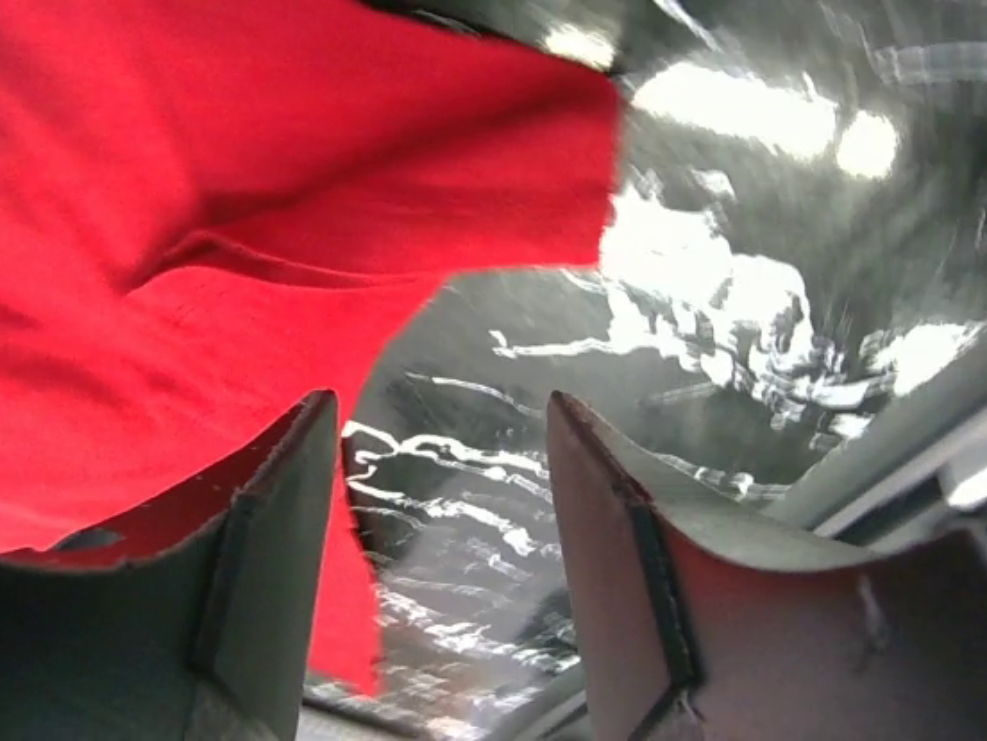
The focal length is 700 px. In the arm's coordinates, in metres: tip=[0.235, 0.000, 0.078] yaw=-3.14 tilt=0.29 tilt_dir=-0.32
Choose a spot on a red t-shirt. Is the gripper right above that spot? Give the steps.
Red t-shirt: at (174, 178)
Going straight down, the gripper lands at: (506, 224)
Gap right in the image ≈ -0.100 m
Gap up in the image ≈ 0.002 m
Image right, in the arm's axes = (cos(yaw), sin(yaw)) = (cos(-3.14), sin(-3.14)) = (-1.000, -0.002)
Image up, in the arm's axes = (-sin(yaw), cos(yaw)) = (0.002, -1.000)
Move = gap right * image right + gap up * image up = -0.100 * (-1.000, -0.002) + 0.002 * (0.002, -1.000) = (0.100, -0.002) m
Goal = tip + move = (0.235, 0.000) + (0.100, -0.002) = (0.335, -0.002) m
Distance to move = sqrt(0.100^2 + (-0.002)^2) = 0.100 m
Lined up (within 0.02 m)? 0.100 >= 0.02, so no
